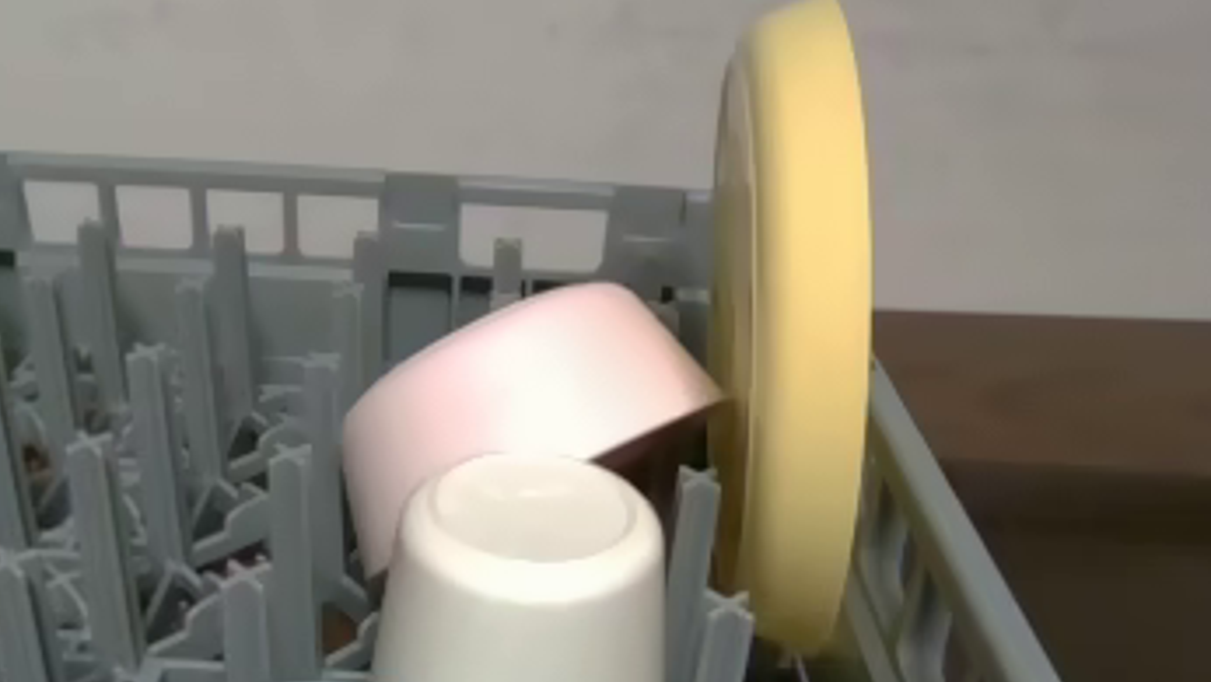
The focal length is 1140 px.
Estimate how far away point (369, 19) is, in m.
0.552
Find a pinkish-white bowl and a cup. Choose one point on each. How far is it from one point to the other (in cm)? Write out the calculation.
Pinkish-white bowl: pixel (568, 372), depth ≈ 29.9 cm
Cup: pixel (519, 617), depth ≈ 22.8 cm
Difference across the image ≈ 5.7 cm
Depth difference = 29.9 - 22.8 = 7.1 cm
Total distance = √(difference across the image² + depth difference²) = √(5.7² + 7.1²) = 9.1 cm
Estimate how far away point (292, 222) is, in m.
0.483
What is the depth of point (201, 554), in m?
0.393
